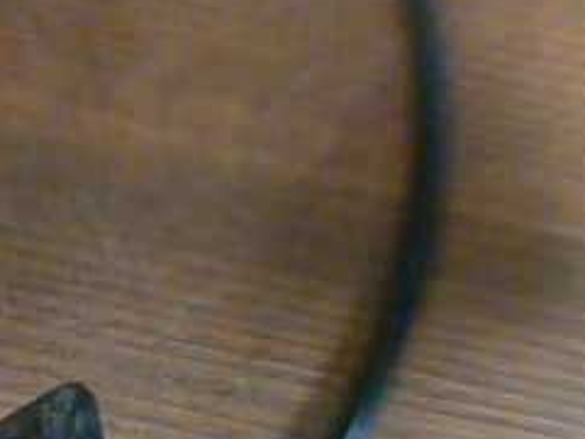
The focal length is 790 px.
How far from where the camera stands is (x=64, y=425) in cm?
9.2

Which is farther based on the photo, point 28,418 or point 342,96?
point 342,96

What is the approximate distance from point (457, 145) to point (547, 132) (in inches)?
0.57

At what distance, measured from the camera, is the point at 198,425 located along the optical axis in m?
0.129

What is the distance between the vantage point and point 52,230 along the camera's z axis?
0.132m

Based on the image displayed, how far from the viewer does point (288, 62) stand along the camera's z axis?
0.414 feet

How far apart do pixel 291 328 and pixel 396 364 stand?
0.017 meters

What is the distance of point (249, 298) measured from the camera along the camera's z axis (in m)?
0.128

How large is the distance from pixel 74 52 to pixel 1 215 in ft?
0.092

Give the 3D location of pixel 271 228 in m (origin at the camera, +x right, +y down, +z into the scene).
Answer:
(-0.003, 0.001, 0.127)

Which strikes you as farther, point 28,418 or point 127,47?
point 127,47

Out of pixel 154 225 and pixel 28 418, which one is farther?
pixel 154 225

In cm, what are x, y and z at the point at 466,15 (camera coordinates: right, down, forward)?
(2.8, -3.2, 12.1)

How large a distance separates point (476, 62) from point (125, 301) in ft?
0.218

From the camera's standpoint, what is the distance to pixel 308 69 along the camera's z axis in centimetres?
12.6

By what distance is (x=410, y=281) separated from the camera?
12.4cm

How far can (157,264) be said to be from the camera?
0.426ft

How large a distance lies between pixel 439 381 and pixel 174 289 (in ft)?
0.144

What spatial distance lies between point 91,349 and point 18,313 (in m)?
0.013

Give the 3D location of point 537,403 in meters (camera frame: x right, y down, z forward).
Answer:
(0.038, 0.029, 0.121)

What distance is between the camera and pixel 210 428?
129 mm
